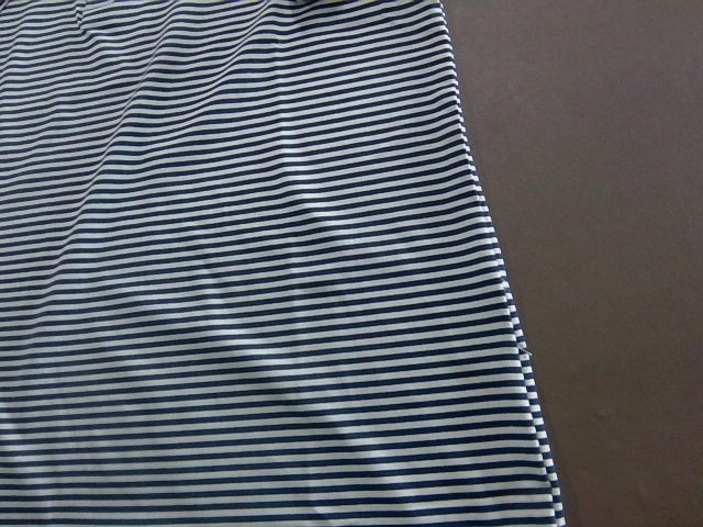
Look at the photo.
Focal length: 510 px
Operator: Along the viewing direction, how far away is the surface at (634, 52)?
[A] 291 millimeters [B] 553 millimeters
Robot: [A] 291 millimeters
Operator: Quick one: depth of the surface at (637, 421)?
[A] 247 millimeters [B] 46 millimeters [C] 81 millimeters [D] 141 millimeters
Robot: [A] 247 millimeters
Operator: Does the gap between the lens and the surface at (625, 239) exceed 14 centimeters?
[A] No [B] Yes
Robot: [B] Yes
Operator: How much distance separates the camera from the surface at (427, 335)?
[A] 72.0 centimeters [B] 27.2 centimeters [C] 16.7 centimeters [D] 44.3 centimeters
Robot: [B] 27.2 centimeters
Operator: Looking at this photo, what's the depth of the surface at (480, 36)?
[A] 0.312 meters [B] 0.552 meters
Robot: [A] 0.312 meters
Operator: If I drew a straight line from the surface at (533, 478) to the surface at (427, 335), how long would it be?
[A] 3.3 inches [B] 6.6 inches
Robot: [A] 3.3 inches
